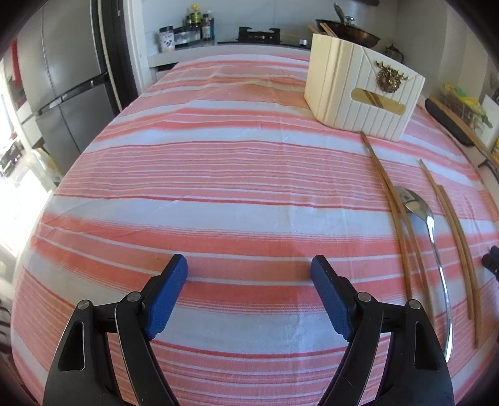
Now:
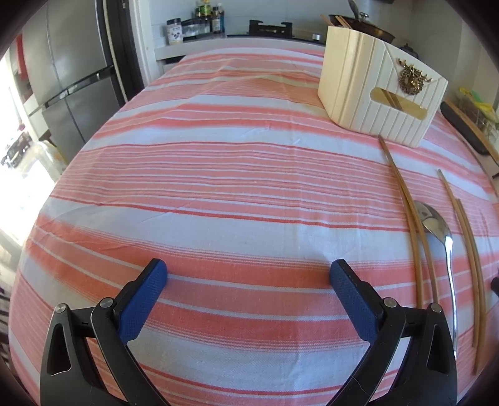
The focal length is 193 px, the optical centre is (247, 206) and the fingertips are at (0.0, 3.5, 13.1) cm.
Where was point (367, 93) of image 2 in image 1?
[348, 93]
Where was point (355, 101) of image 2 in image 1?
[337, 101]
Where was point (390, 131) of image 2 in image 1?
[371, 127]
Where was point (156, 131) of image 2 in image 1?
[157, 133]
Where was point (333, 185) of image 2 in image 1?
[319, 174]
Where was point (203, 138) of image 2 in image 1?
[202, 138]
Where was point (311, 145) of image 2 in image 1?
[298, 141]
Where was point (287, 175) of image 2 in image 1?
[278, 166]
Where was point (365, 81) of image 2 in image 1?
[346, 83]
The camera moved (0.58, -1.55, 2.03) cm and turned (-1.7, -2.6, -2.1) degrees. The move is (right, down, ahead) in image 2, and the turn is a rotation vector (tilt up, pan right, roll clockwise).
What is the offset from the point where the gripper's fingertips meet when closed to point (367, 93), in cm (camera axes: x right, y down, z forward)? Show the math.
Match in image 1: (348, 93)
Lens distortion: too large to triangulate
Estimated depth ≈ 15.4 cm
Right of the camera ≈ 13.2 cm
Down from the camera ≈ -12.5 cm
Offset = (right, down, depth) − fingertips = (13.2, -12.5, 15.4) − (0.0, 3.5, 13.1) = (13.2, -16.0, 2.3) cm
Is that point where the fingertips would close? no
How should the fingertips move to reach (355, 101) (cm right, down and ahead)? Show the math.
Match in image 1: (337, 101)
Lens distortion: too large to triangulate
Estimated depth ≈ 16.8 cm
Right of the camera ≈ 12.1 cm
Down from the camera ≈ -11.8 cm
Offset = (right, down, depth) − fingertips = (12.1, -11.8, 16.8) − (0.0, 3.5, 13.1) = (12.1, -15.3, 3.7) cm
Is that point where the fingertips would close? no
